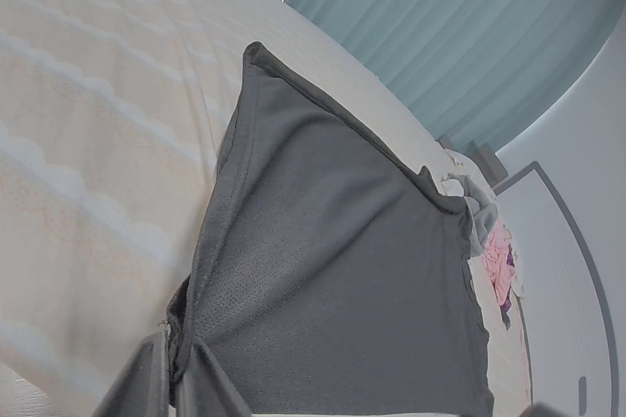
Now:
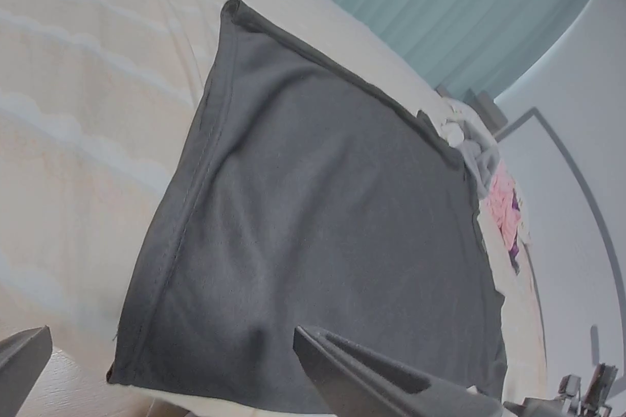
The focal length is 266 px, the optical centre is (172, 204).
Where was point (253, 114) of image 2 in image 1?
[258, 177]
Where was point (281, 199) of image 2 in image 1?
[276, 269]
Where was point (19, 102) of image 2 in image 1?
[25, 148]
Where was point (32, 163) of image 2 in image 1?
[33, 217]
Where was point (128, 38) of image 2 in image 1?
[141, 85]
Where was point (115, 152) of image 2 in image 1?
[117, 212]
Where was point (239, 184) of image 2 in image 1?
[236, 254]
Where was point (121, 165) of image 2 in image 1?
[121, 226]
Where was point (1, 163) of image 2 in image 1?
[1, 213]
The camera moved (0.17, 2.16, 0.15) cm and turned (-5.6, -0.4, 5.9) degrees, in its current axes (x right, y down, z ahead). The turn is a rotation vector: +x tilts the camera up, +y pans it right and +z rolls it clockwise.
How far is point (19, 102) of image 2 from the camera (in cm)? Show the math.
In image 1: (25, 148)
Lens distortion: too large to triangulate
Depth ≈ 13.3 cm
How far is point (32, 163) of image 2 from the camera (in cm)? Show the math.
In image 1: (33, 217)
Lens distortion: too large to triangulate
Depth ≈ 12.3 cm
